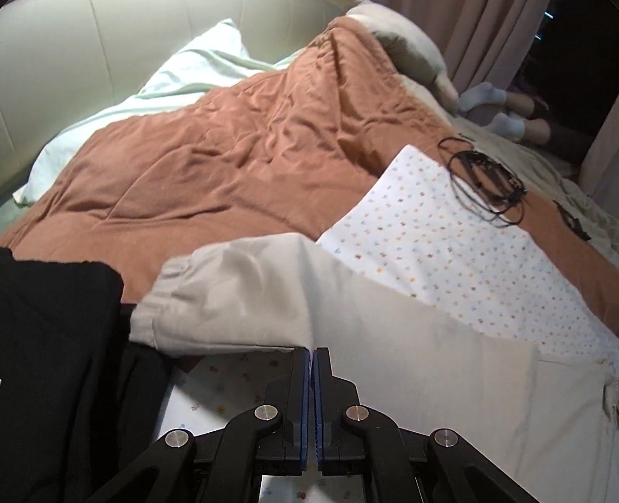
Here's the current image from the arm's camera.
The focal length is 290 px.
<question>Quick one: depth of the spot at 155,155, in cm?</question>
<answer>33.6</answer>
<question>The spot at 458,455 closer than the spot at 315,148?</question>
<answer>Yes.</answer>
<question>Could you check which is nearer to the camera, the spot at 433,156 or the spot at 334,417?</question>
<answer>spot at 334,417</answer>
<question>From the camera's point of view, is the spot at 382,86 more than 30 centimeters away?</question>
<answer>Yes.</answer>
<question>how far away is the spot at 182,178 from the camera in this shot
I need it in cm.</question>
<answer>34.9</answer>
